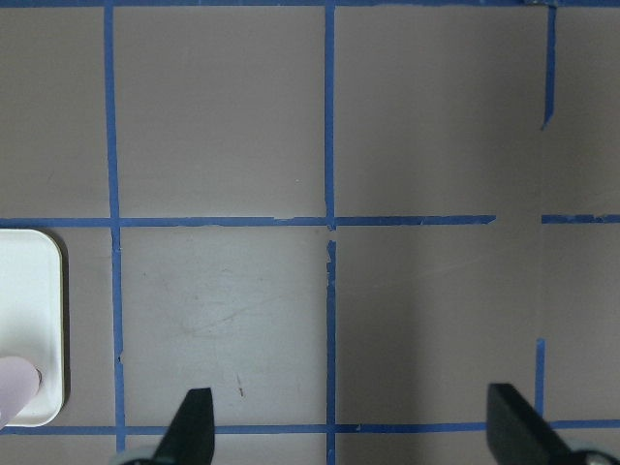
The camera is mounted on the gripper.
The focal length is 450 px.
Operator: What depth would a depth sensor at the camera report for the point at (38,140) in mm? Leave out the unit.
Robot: 493
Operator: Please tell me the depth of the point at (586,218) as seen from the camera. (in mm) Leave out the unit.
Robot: 509
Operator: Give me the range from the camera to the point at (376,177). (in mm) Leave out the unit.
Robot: 502
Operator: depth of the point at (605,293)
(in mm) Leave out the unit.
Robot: 514
